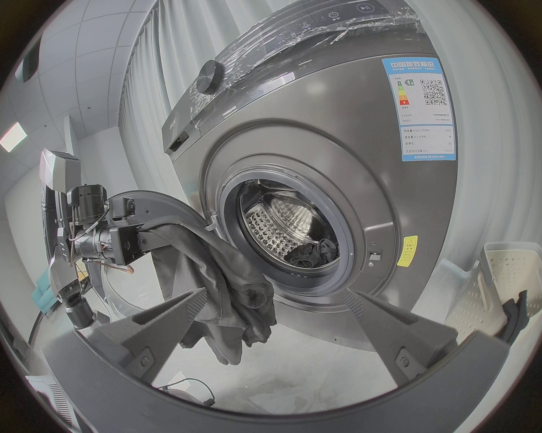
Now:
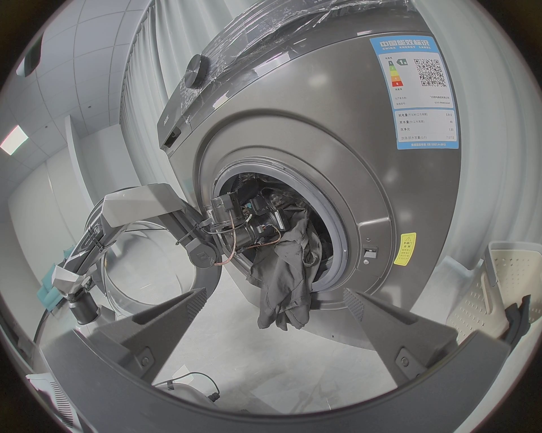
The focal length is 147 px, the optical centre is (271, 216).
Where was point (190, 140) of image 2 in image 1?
[199, 145]
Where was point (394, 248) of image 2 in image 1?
[397, 251]
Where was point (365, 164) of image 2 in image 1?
[373, 173]
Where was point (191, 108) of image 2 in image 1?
[202, 113]
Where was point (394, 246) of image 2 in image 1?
[397, 249]
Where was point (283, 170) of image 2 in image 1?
[295, 178]
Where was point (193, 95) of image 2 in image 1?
[205, 100]
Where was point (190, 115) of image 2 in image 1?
[200, 120]
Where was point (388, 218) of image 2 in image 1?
[392, 223]
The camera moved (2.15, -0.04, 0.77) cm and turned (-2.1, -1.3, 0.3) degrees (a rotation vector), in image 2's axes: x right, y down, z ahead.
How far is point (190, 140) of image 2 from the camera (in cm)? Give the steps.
In image 1: (199, 145)
Lens distortion: too large to triangulate
Depth ≈ 26.3 cm
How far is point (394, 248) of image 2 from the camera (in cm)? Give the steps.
In image 1: (397, 251)
Lens distortion: too large to triangulate
Depth ≈ 15.3 cm
